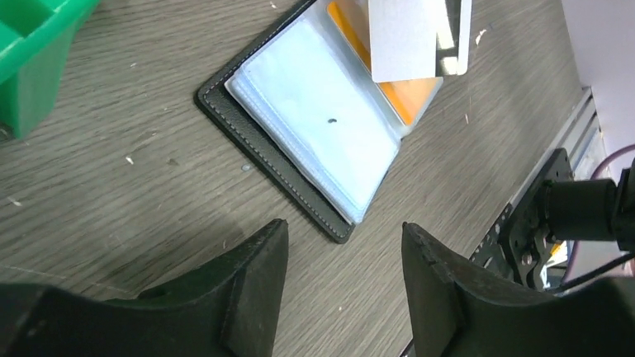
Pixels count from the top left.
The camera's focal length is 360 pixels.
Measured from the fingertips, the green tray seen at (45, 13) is 113mm away.
